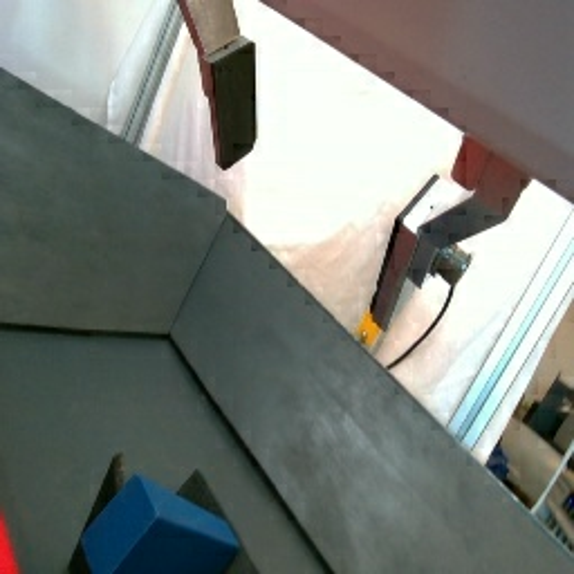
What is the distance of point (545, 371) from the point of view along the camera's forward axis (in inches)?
145.02

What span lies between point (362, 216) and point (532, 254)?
25.2 centimetres

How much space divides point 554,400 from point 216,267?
4.26 meters

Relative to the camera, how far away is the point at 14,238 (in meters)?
0.36

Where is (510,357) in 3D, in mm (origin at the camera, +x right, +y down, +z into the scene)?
(318, 71, 481)

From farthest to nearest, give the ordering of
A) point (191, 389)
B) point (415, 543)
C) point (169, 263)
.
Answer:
1. point (169, 263)
2. point (191, 389)
3. point (415, 543)

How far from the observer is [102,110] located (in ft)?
3.06

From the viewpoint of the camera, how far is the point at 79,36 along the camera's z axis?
2.746ft

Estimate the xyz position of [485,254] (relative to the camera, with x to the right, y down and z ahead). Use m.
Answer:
(0.315, -0.040, 0.535)

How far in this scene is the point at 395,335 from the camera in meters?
0.60

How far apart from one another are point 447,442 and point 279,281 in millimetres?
300

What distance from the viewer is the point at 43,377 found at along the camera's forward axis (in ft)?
1.12

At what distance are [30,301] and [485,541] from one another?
0.54 meters

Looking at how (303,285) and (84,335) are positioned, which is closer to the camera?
(84,335)

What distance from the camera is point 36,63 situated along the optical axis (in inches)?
31.58

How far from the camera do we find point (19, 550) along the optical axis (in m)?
0.23

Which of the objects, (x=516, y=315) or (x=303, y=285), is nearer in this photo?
(x=516, y=315)

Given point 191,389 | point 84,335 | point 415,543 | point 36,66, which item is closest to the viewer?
point 415,543

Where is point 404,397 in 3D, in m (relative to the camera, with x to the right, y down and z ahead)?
(0.170, 0.112, 0.479)

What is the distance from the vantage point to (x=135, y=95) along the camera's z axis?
0.94 m

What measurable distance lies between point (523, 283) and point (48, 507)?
0.60m

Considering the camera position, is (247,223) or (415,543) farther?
(247,223)

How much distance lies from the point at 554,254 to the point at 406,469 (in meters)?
0.30
